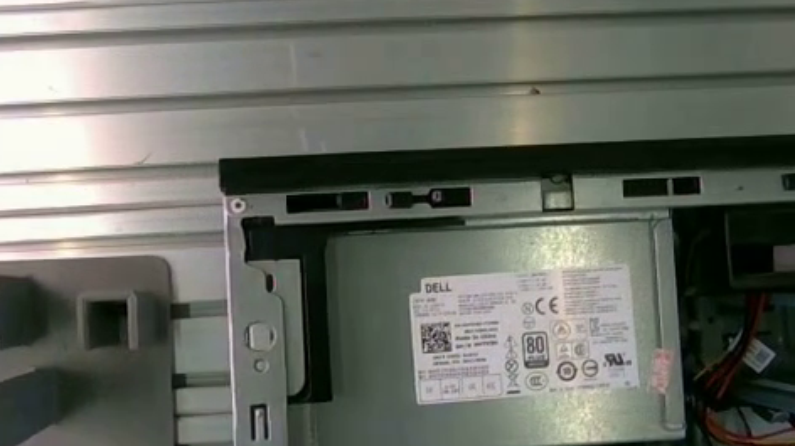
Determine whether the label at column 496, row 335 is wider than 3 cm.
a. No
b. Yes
b
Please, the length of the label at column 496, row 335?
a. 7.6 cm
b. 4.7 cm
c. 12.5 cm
a
